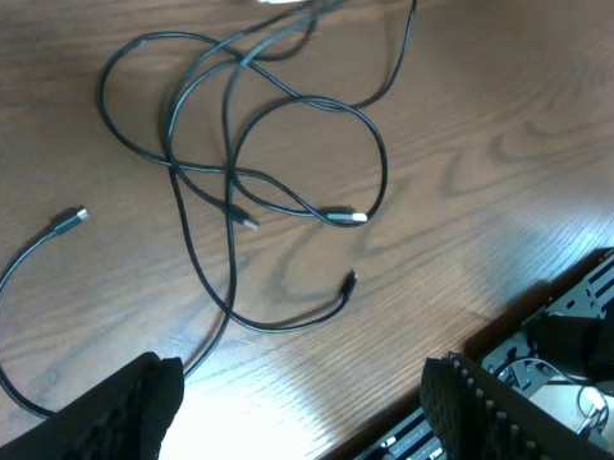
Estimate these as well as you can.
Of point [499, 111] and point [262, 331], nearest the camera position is point [262, 331].
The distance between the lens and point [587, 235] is 22 inches.
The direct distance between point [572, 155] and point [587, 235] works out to 4 inches.
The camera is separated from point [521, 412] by 3 inches.
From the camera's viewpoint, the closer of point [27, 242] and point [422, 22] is point [27, 242].
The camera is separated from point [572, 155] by 23 inches.
